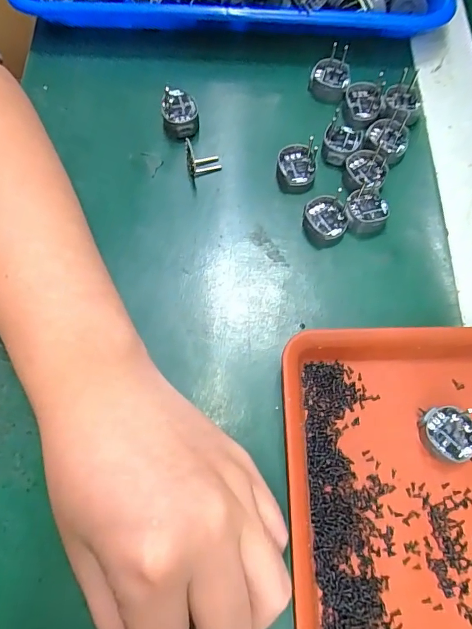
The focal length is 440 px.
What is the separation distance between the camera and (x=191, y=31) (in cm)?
34.1

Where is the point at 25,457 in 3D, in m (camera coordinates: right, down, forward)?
(-0.112, 0.076, 0.235)

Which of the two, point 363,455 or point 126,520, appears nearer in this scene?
point 126,520

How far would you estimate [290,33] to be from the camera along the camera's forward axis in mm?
334

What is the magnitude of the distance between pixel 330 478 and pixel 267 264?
0.424 ft

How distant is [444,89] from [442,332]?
0.664 feet

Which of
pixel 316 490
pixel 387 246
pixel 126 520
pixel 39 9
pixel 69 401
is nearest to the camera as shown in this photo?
pixel 126 520

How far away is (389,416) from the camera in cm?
24.2

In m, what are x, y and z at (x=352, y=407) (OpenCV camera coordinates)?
(0.064, 0.051, 0.243)

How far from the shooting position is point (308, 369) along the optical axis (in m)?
0.25

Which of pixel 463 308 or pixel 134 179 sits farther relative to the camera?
pixel 134 179

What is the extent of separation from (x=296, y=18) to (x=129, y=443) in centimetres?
31.7

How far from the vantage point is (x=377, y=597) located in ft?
0.69

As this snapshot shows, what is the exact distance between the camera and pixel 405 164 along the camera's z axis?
0.30 m

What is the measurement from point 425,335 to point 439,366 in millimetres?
23

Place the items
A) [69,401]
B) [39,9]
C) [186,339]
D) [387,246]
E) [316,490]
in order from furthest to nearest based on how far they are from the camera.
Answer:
1. [39,9]
2. [387,246]
3. [186,339]
4. [316,490]
5. [69,401]

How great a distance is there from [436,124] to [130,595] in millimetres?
336

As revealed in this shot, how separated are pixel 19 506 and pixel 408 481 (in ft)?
0.66

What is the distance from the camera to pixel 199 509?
165 mm

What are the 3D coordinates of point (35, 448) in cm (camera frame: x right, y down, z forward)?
(-10.7, 7.2, 23.7)

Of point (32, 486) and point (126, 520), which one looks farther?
point (32, 486)

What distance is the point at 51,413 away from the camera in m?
0.19

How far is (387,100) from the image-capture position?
0.32m
